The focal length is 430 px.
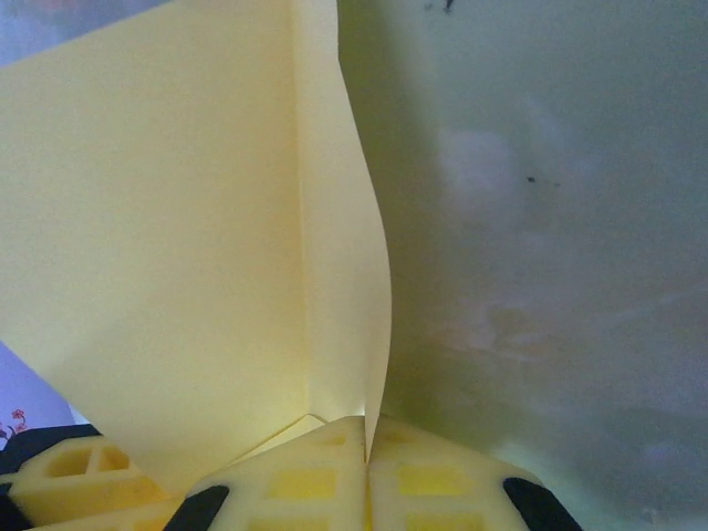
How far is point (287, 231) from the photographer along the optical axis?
0.306ft

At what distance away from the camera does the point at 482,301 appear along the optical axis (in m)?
0.072

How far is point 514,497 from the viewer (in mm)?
59

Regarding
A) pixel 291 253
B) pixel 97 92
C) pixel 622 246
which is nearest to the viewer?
pixel 622 246

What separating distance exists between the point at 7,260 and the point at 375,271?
0.068 m

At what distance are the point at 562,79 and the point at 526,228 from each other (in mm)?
20

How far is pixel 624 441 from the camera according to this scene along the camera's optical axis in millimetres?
61

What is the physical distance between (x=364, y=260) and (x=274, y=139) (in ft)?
0.098

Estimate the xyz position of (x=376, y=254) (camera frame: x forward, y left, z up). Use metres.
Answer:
(0.083, -0.004, 0.002)

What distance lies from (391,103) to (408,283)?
3.3cm

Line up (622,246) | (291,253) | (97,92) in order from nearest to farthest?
1. (622,246)
2. (97,92)
3. (291,253)

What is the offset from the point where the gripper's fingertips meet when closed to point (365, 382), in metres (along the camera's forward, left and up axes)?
(0.001, 0.000, 0.011)

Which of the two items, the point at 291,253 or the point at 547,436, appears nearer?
the point at 547,436

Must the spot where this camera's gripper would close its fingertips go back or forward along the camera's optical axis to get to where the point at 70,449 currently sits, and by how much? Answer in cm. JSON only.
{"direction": "forward", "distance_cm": 2.3}

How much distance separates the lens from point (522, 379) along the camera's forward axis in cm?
7.0

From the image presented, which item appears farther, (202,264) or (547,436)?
(202,264)

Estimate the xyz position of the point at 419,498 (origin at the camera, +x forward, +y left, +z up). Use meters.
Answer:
(0.060, -0.009, -0.032)

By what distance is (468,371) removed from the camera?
0.078 metres

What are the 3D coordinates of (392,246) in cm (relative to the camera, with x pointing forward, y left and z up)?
(8.2, -0.7, 0.4)

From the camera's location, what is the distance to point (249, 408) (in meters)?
0.106

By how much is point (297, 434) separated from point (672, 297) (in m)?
0.092

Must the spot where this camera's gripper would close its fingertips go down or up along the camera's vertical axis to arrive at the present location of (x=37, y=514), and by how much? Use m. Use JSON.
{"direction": "down", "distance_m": 0.025}

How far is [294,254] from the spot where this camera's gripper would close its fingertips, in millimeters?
42

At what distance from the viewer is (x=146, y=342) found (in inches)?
3.62

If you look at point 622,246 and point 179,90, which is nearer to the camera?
point 622,246

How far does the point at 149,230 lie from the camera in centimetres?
8.6

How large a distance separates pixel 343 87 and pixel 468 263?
38 mm
